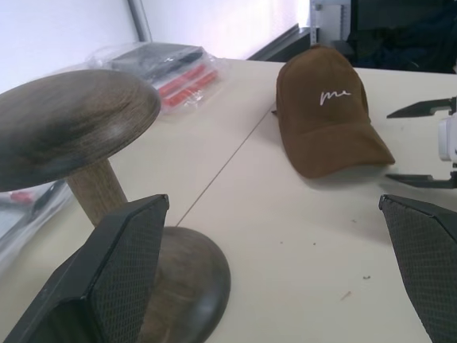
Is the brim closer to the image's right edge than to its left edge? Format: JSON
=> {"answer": "yes"}
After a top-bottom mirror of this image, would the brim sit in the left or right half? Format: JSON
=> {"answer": "right"}
